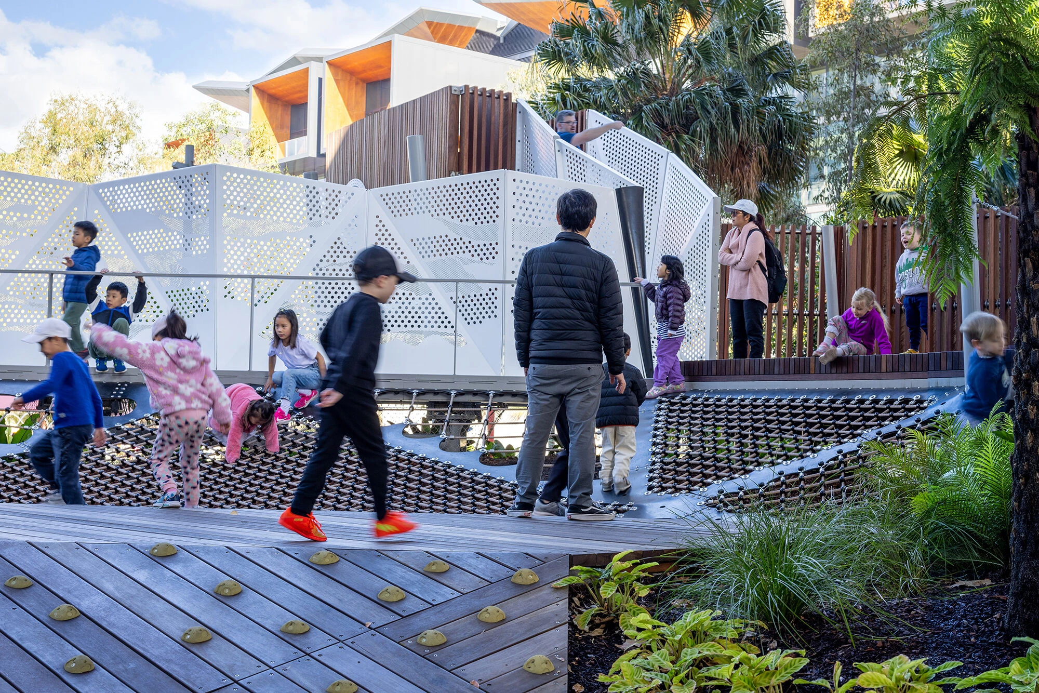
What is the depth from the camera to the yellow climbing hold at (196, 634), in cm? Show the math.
Edge pixels: (180, 636), (212, 636)
True size across the line of sight: about 10.8 cm
Size in pixels = 212 - 180 = 32 px
Focal length: about 900 px
Depth = focal length * true size / size in pixels = 900 * 10.8 / 32 = 303.8 cm
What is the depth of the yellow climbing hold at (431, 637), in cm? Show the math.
Edge pixels: (417, 638), (446, 638)
True size across the line of sight: about 10.2 cm
Size in pixels = 446 - 417 = 29 px
Depth = focal length * true size / size in pixels = 900 * 10.2 / 29 = 316.6 cm
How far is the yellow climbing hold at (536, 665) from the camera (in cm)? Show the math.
Edge pixels: (524, 662), (554, 670)
True size across the line of sight: about 10.4 cm
Size in pixels = sqrt((554 - 524)^2 + (670 - 662)^2) = 31 px
Depth = focal length * true size / size in pixels = 900 * 10.4 / 31 = 301.9 cm
